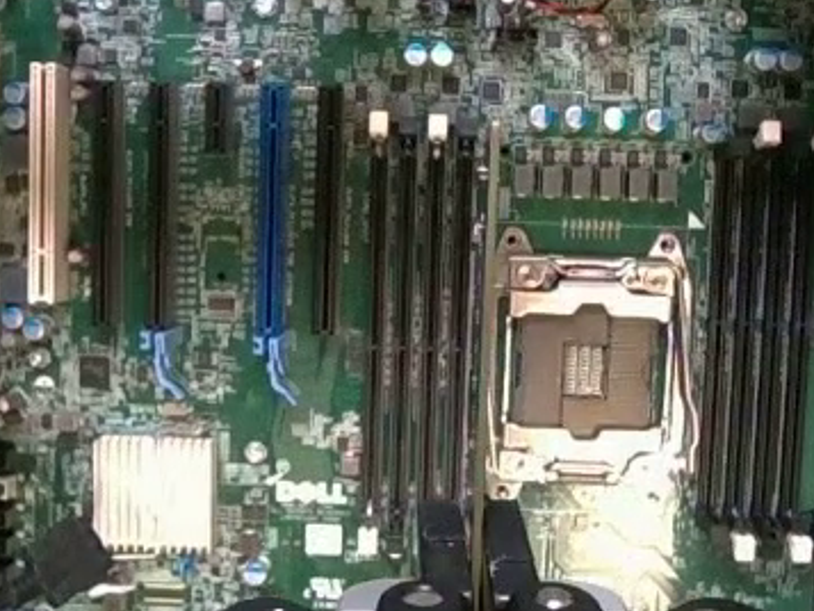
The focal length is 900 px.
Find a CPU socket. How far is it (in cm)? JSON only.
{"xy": [593, 359], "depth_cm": 32.9}
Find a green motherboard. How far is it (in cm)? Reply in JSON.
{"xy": [286, 135], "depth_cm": 32.3}
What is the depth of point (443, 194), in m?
0.33
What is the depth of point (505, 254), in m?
0.33
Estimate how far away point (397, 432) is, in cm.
33.1
